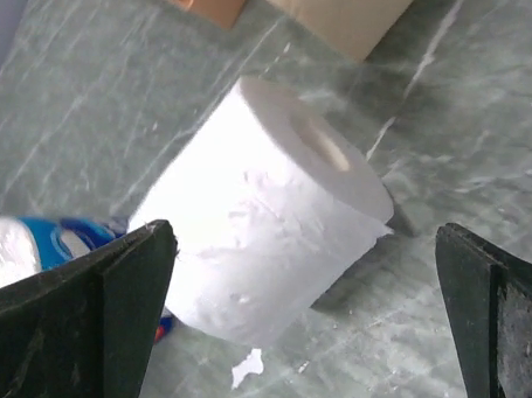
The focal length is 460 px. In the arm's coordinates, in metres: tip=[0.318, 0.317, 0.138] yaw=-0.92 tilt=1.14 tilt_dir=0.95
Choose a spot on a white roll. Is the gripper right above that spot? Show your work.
White roll: pixel (274, 206)
Spot straight below the gripper: (441, 236)
Gap right in the image ≈ -0.043 m
Gap up in the image ≈ 0.011 m
Image right, in the arm's axes = (cos(yaw), sin(yaw)) = (cos(-0.92), sin(-0.92)) = (0.606, -0.796)
Image up, in the arm's axes = (-sin(yaw), cos(yaw)) = (0.796, 0.606)
Move = gap right · image right + gap up · image up = -0.043 · (0.606, -0.796) + 0.011 · (0.796, 0.606) = (-0.017, 0.041) m
Goal = tip + move = (0.318, 0.317) + (-0.017, 0.041) = (0.301, 0.358) m
Length of the move = √((-0.017)² + 0.041²) = 0.044 m
Lined up (within 0.02 m)? 0.044 ≥ 0.02, so no
